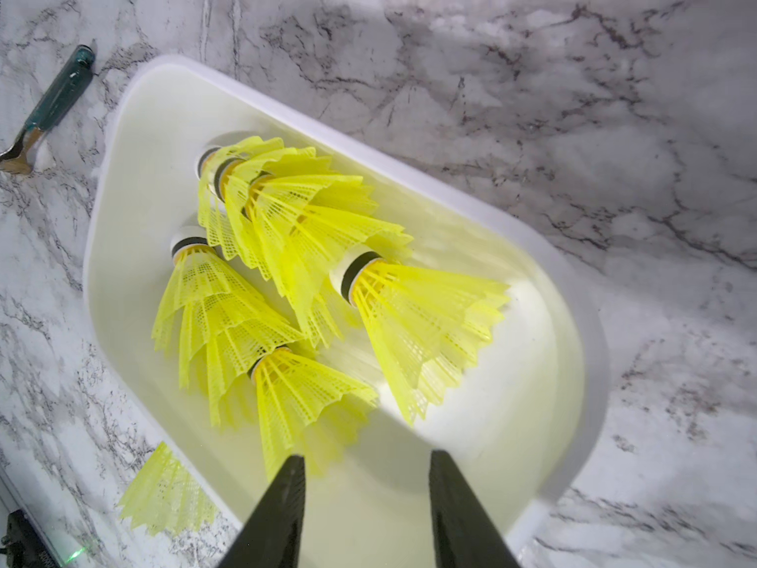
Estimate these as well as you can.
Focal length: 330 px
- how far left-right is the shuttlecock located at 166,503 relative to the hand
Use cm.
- left: 13.4 centimeters
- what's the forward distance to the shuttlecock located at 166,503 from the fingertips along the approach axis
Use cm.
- approx. 7.5 centimeters
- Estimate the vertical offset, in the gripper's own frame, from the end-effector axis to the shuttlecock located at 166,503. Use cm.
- down: 13.2 centimeters
